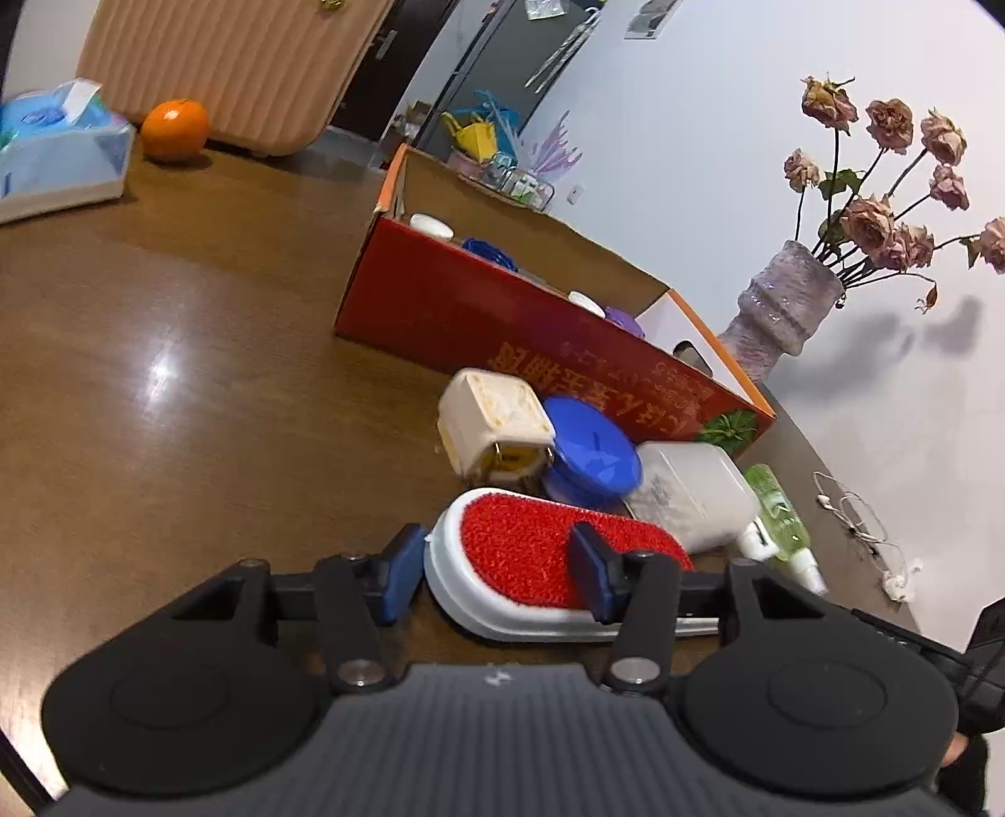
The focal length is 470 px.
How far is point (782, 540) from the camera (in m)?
0.319
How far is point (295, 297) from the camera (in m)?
0.243
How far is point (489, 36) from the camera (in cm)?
214.5
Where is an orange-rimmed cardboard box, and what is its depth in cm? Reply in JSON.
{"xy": [420, 299], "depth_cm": 22.9}
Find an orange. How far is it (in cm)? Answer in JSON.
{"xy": [176, 129], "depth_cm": 25.5}
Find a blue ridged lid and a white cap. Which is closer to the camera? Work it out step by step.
Blue ridged lid: pixel (595, 455), depth ≈ 23.0 cm
White cap: pixel (804, 569), depth ≈ 29.6 cm
Compare the depths: 23.0 < 29.6
Closer to the camera: blue ridged lid
